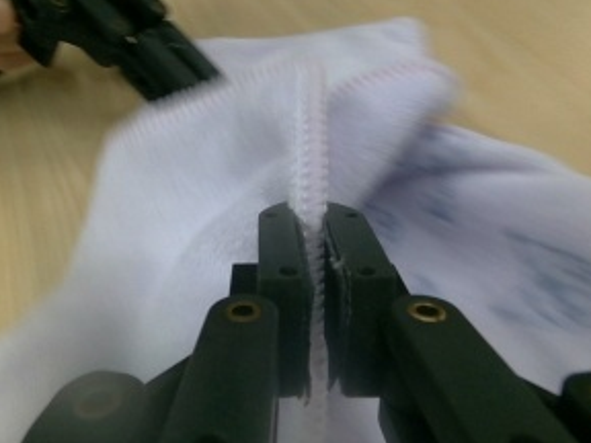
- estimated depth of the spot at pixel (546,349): 118 millimeters.
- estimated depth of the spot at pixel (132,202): 177 millimeters.
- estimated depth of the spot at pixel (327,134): 149 millimeters.
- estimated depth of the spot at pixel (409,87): 164 millimeters.
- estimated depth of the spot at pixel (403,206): 164 millimeters.
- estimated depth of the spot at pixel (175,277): 160 millimeters.
